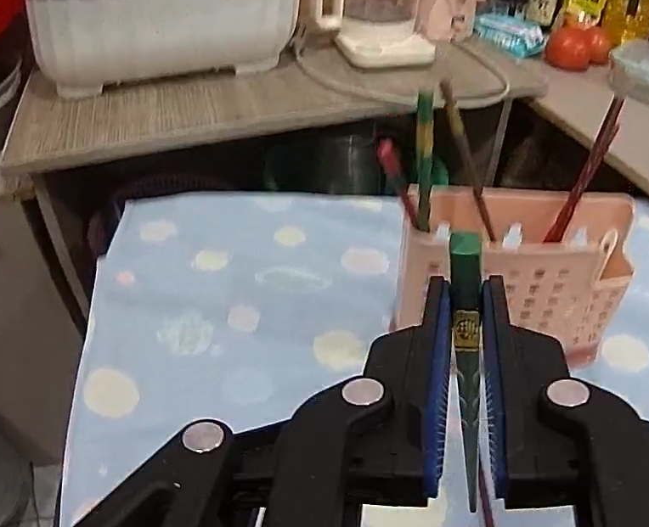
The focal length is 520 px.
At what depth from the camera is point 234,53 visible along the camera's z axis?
677 mm

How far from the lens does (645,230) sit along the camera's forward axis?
56.8cm

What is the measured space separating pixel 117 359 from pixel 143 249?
0.144m

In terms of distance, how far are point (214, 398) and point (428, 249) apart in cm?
21.1

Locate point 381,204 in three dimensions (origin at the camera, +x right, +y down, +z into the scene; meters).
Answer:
(0.066, -0.069, 0.602)

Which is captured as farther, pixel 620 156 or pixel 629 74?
pixel 629 74

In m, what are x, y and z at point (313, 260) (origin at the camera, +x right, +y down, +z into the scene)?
(-0.012, -0.002, 0.532)

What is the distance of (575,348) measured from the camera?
0.415m

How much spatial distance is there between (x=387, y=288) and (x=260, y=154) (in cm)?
51.2

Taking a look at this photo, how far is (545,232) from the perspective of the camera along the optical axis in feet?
1.285

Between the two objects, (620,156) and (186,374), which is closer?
(186,374)

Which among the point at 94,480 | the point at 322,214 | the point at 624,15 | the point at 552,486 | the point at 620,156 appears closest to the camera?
the point at 552,486

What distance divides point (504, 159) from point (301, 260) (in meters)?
0.618

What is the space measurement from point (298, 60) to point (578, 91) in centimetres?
48.4

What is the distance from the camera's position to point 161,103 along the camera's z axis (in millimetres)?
647

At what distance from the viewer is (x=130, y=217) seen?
1.911 ft

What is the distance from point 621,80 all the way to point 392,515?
0.822 metres

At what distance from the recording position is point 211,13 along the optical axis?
24.13 inches

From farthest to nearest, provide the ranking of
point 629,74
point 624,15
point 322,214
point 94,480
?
point 624,15 > point 629,74 > point 322,214 > point 94,480

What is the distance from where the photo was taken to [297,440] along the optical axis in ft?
0.238

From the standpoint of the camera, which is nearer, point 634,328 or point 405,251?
point 405,251

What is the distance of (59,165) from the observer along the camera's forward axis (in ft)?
1.844

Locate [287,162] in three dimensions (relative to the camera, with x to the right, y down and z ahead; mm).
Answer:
(-68, -177, 927)
